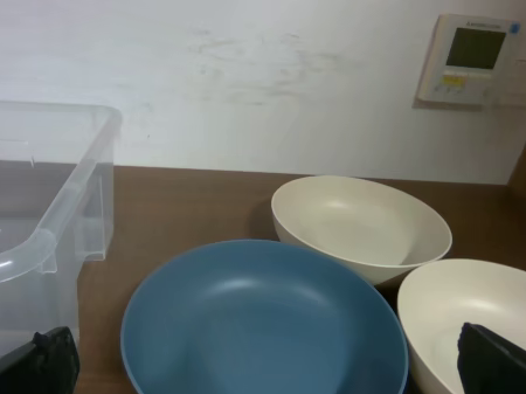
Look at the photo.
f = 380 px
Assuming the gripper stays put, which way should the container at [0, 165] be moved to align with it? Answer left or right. Right.
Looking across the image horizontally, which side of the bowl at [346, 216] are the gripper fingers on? Left.
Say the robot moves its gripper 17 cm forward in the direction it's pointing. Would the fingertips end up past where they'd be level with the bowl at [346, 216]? Nope.
